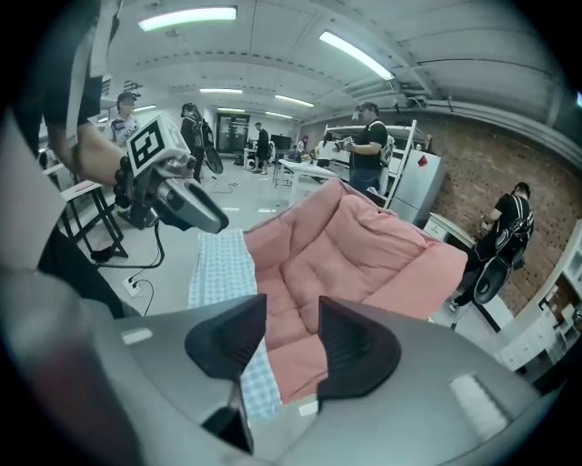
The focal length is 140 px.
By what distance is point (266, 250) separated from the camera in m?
0.611

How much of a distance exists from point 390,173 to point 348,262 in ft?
7.965

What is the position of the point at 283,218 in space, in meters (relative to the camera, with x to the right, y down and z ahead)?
(-0.049, -0.048, 0.639)

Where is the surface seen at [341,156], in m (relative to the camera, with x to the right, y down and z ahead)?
(1.243, -1.902, 3.224)

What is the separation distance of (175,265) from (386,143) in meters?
2.569

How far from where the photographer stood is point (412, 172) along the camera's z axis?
1662 millimetres

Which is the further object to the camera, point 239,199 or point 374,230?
point 239,199

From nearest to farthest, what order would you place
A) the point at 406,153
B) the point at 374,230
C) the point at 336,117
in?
the point at 374,230
the point at 406,153
the point at 336,117

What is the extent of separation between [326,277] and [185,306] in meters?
0.975

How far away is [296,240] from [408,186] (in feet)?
7.366

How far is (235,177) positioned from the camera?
3.433 m

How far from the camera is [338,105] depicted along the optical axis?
11.130 feet

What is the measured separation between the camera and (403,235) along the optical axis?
0.358m

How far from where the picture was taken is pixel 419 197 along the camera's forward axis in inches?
63.16

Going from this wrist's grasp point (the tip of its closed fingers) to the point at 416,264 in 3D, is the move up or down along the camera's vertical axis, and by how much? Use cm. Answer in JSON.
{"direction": "down", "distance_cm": 3.5}

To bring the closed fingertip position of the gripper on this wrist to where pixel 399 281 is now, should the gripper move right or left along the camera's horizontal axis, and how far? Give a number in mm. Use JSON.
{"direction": "right", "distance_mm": 262}

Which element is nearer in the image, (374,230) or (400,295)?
(400,295)

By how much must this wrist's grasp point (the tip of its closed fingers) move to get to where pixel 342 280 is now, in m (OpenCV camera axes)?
(0.179, 0.130, 0.347)

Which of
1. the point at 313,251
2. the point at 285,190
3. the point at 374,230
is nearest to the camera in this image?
the point at 374,230

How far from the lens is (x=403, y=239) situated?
1.168ft

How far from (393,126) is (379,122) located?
3.574 feet

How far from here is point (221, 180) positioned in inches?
119.93

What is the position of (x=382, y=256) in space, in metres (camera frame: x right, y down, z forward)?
(0.285, 0.087, 0.393)

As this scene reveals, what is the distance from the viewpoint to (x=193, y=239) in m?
1.285

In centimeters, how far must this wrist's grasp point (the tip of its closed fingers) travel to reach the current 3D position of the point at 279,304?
50.7

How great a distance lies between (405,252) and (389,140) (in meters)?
1.738
